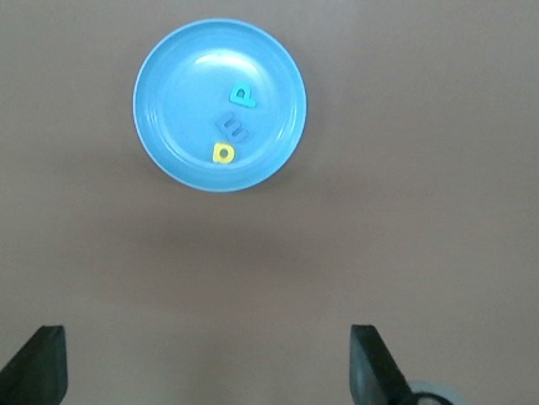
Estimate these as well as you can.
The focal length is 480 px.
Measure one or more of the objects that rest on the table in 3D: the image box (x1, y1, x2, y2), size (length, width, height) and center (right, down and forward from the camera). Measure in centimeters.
blue plate: [133, 19, 306, 192]; [19.2, 19.1, 2.3]; [-5.8, -11.1, 55.3] cm

